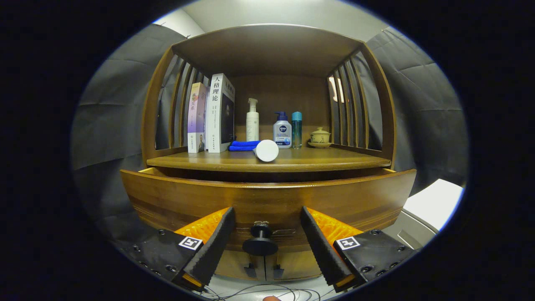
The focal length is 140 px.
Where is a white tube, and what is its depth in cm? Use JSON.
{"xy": [266, 150], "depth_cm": 21.8}
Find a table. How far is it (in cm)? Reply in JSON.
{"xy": [326, 161], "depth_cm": 23.7}
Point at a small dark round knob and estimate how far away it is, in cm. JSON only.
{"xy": [260, 244], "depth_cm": 10.6}
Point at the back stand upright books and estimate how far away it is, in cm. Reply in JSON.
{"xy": [211, 113], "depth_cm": 32.7}
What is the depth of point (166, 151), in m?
0.28
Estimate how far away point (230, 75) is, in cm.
48.7
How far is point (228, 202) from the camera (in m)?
0.14
